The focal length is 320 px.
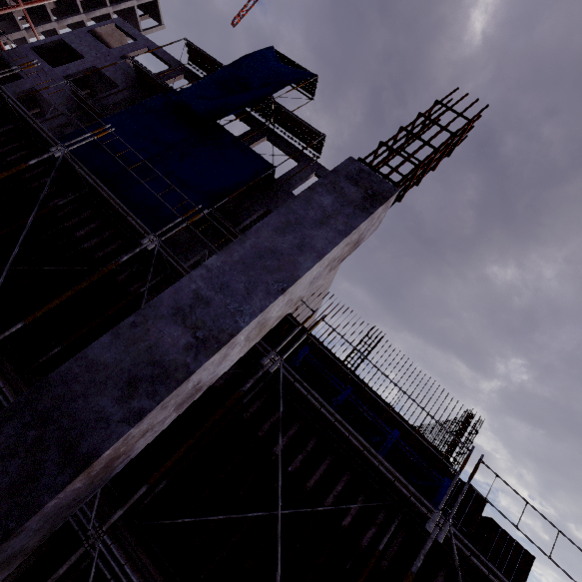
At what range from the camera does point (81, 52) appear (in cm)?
2111

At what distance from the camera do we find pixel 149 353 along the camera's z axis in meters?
2.07

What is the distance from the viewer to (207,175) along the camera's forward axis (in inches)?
593

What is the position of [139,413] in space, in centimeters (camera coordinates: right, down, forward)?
(-91, 73, 191)

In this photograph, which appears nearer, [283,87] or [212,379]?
[212,379]

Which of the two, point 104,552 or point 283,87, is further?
point 283,87

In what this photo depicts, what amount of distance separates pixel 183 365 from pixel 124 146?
1690 centimetres

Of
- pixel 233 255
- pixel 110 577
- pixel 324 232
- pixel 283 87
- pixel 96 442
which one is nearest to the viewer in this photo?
pixel 96 442

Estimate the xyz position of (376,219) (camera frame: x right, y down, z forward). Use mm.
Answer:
(845, -717, 3167)

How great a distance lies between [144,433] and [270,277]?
4.50 feet

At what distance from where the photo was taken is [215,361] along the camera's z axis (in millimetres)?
2240

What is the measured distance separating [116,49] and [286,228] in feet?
91.2

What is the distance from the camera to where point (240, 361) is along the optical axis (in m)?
8.00

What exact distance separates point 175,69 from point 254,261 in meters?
25.0

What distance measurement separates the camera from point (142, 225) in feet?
24.9

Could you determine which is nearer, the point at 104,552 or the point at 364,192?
the point at 364,192

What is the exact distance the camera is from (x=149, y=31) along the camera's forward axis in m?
50.2

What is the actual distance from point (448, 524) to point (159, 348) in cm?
611

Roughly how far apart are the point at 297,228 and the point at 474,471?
608 cm

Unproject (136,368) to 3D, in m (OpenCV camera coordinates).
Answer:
(-0.99, 0.49, 2.02)

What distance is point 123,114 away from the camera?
53.4 ft

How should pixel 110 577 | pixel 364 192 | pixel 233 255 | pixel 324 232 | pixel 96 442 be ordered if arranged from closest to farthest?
pixel 96 442 < pixel 233 255 < pixel 324 232 < pixel 364 192 < pixel 110 577

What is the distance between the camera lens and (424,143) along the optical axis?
11.5 feet
